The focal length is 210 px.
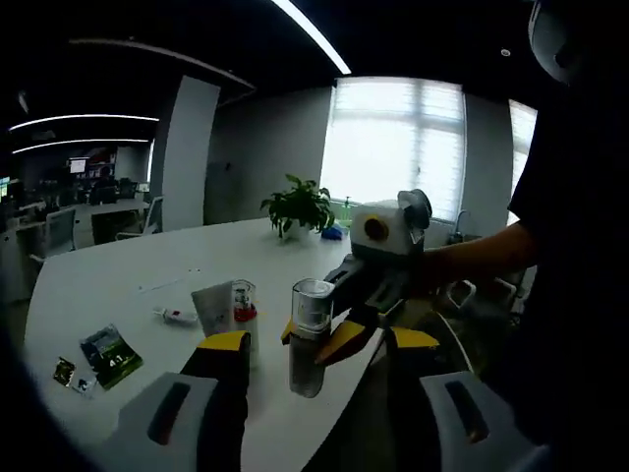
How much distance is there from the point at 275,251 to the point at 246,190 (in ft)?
8.508

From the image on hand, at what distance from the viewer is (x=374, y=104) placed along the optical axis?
86.42 inches

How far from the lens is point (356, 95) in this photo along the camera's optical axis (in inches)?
89.61

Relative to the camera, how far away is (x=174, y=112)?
6.345 feet

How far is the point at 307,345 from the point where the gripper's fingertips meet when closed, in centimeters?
4.4

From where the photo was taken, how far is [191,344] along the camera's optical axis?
1.038ft

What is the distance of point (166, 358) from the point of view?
25.7cm

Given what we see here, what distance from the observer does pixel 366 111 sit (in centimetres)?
226.5

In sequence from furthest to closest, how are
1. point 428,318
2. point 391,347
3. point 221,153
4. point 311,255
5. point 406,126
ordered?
1. point 221,153
2. point 406,126
3. point 311,255
4. point 428,318
5. point 391,347

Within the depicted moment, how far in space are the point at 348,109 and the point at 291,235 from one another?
2137mm

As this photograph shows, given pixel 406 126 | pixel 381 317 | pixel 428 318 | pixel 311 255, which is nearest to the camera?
pixel 381 317

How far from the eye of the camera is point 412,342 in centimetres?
8.4

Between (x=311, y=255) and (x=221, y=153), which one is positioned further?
(x=221, y=153)

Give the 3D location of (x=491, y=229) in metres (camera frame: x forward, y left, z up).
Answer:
(1.768, -1.979, 0.074)

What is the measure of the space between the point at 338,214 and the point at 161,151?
2.622 metres

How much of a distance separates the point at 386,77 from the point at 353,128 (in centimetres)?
87.5

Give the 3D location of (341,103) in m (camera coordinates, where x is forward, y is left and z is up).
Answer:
(2.384, -0.306, 1.777)

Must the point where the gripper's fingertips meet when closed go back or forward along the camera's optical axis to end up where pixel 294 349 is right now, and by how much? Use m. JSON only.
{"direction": "forward", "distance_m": 0.028}

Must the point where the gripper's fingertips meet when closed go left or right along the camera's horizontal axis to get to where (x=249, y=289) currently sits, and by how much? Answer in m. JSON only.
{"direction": "left", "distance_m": 0.096}

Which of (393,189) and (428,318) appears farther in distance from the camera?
(393,189)

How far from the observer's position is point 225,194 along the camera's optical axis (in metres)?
3.435

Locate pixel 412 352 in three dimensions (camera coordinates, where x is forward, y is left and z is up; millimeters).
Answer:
(76, -42, -52)

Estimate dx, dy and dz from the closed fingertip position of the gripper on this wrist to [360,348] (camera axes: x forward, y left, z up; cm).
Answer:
(2.8, -3.7, -4.3)

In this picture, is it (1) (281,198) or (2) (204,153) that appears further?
(2) (204,153)

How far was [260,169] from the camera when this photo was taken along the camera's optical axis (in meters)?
3.029

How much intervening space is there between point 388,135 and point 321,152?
2.938ft

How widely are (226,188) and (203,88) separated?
6.028 ft
